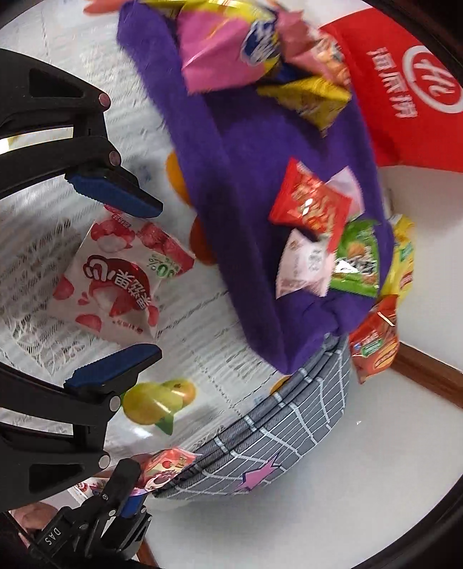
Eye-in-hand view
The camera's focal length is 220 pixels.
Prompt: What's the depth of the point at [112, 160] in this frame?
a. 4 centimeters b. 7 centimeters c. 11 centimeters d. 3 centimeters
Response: b.

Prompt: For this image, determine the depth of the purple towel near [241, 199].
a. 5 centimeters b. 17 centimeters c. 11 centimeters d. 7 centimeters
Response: c.

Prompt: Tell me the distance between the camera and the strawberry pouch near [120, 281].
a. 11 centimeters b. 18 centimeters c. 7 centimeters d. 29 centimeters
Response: a.

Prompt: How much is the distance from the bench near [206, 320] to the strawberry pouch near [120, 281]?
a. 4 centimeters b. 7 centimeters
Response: b.

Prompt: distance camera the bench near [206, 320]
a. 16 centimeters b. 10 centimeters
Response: a.

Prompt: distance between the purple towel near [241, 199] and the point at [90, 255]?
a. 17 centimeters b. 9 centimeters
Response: b.

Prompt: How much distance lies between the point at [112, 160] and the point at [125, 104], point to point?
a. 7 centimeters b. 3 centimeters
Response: a.

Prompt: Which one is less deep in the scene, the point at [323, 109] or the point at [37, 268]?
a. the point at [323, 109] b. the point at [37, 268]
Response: b.

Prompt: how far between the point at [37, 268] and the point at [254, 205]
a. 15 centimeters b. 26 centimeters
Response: a.

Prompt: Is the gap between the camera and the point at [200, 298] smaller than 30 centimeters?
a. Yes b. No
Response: a.

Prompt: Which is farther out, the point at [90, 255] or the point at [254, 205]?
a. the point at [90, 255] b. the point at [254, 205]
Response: b.

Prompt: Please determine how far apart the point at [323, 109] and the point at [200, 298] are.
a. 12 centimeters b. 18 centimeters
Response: b.

